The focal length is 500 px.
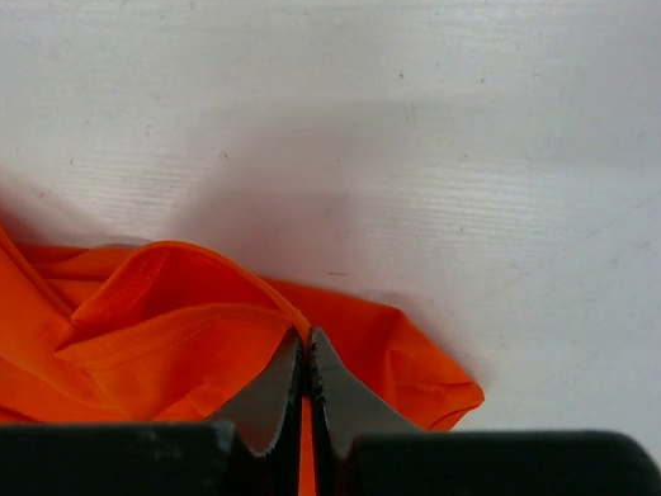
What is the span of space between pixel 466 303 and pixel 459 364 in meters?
0.039

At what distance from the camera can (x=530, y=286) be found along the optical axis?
0.259 metres

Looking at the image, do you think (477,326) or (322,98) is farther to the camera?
(477,326)

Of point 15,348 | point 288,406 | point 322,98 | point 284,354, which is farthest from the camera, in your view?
point 15,348

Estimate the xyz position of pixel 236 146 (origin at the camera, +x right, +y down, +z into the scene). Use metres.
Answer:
(-0.045, -0.048, 0.237)

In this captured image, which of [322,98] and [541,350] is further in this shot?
[541,350]

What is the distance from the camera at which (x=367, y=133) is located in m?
0.233

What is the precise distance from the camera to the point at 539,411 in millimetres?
290

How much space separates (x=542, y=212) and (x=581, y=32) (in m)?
0.079

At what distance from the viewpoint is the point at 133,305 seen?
0.241 meters

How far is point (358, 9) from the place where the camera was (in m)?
0.212

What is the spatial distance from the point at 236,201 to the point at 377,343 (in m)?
0.104

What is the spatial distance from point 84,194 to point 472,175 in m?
0.193

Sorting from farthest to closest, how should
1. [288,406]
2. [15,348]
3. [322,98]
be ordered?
1. [15,348]
2. [322,98]
3. [288,406]

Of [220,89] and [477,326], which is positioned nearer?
[220,89]

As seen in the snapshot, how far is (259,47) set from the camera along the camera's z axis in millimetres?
220

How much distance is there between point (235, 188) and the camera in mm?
246

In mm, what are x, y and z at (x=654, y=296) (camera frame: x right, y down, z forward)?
(165, 25, 258)

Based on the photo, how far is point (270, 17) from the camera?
0.215 metres

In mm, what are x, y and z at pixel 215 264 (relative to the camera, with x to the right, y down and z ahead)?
(-52, 7, 221)

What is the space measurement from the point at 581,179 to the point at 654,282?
7.0 cm

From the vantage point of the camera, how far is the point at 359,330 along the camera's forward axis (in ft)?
0.867

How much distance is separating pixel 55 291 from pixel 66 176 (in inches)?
2.44
